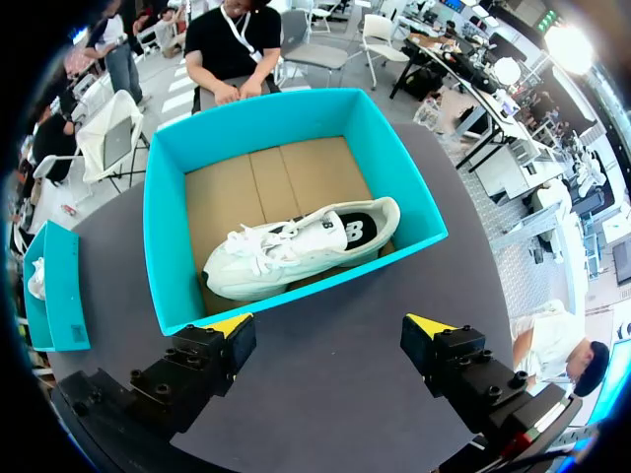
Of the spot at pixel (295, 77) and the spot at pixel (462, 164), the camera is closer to the spot at pixel (462, 164).
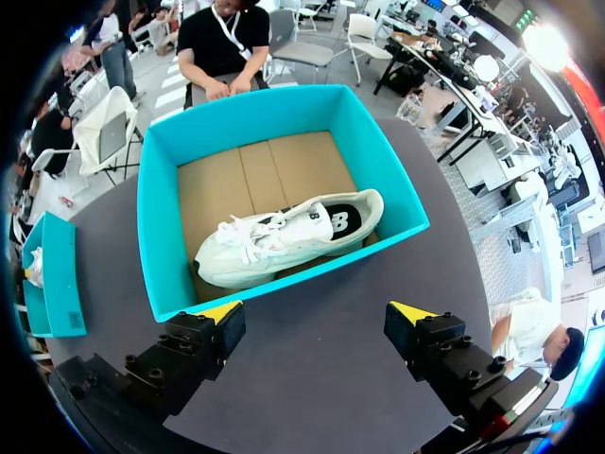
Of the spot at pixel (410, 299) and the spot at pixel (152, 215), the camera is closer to the spot at pixel (152, 215).
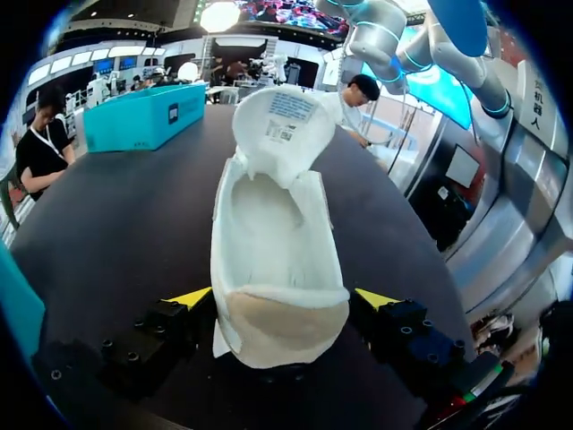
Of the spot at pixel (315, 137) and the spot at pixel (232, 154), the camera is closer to the spot at pixel (315, 137).
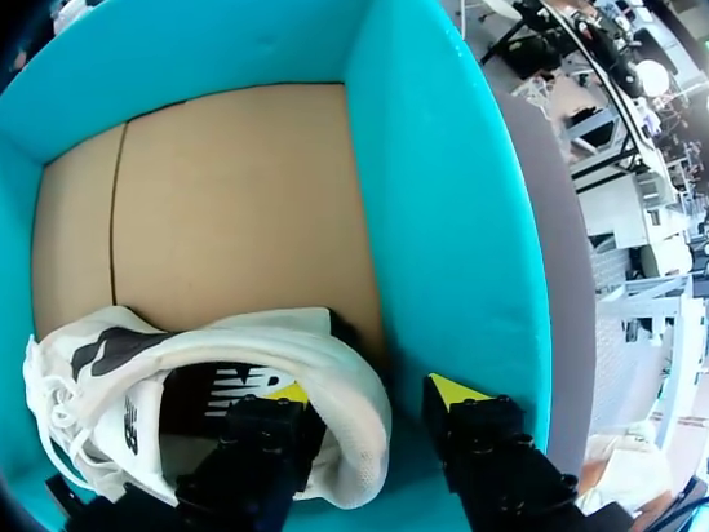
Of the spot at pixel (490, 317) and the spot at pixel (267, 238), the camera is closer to the spot at pixel (490, 317).
